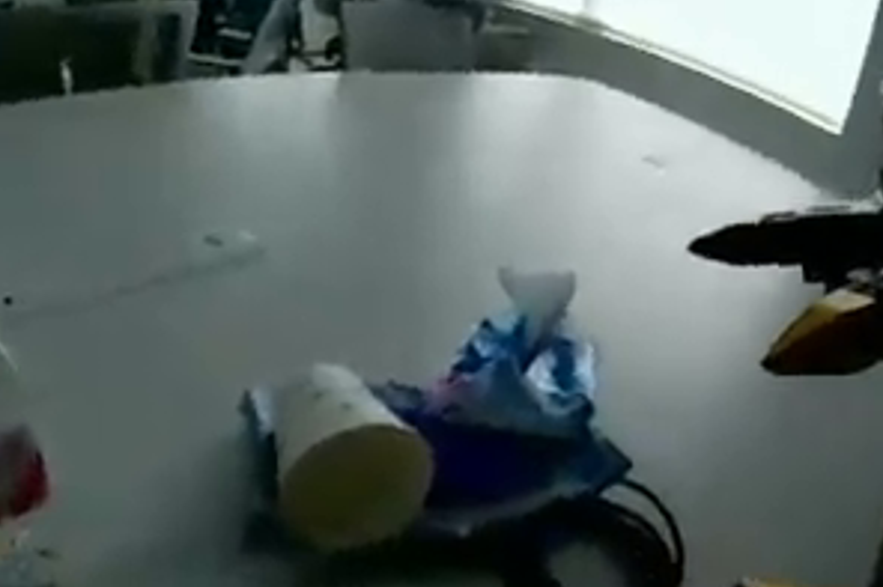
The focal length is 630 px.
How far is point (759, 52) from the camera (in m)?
1.997
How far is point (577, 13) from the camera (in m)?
2.576
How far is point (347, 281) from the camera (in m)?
0.504
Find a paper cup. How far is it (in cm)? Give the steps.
Pixel: (350, 466)
Opposite edges: (279, 460), (430, 451)
Size in pixels = sqrt((430 - 279)^2 + (460 - 451)^2) = 151 px
Real size: about 7.0 cm
Distance = focal length * real size / size in pixels = 630 * 7.0 / 151 = 29.2 cm
